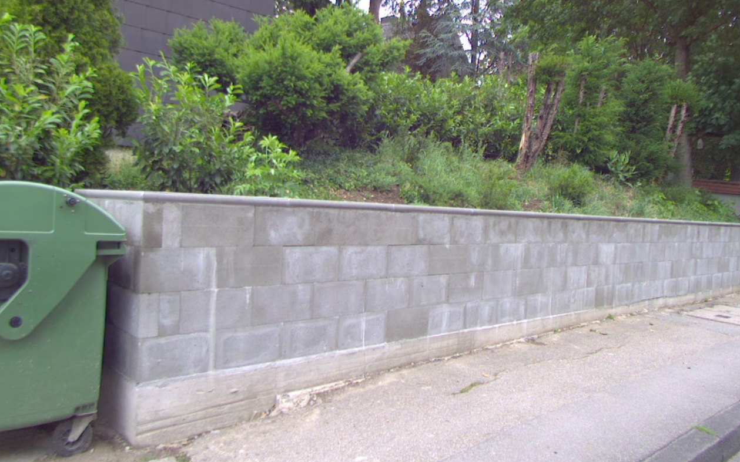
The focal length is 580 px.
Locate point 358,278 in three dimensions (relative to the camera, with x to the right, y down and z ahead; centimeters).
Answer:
(-8, 34, 439)

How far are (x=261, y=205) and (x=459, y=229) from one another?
80.4 inches

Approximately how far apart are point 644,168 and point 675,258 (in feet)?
18.5

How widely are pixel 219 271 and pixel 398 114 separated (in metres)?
6.50

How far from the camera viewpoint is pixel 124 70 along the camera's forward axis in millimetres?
5100

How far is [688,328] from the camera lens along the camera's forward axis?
6.83 metres

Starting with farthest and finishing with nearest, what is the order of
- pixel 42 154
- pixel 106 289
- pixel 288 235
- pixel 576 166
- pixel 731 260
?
pixel 576 166, pixel 731 260, pixel 42 154, pixel 288 235, pixel 106 289

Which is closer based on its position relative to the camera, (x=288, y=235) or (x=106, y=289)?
(x=106, y=289)

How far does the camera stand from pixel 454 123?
11.3m

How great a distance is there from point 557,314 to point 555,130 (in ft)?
22.7

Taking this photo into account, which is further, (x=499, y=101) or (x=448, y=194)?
(x=499, y=101)

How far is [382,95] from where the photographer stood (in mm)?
9311

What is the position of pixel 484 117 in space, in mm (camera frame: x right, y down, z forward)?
(2090, -2008, 10751)

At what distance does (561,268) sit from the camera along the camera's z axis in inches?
251

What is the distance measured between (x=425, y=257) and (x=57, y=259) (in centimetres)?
285

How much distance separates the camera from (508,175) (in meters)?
9.62

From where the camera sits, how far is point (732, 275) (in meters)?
10.1

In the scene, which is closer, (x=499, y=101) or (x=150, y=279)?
(x=150, y=279)

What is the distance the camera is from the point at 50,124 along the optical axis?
13.5 ft

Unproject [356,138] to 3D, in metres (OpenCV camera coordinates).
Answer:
(-0.20, -1.36, 8.90)

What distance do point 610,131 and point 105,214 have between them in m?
13.4

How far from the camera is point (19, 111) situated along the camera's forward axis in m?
4.24

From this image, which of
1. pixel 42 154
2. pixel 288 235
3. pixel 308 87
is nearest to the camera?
pixel 288 235
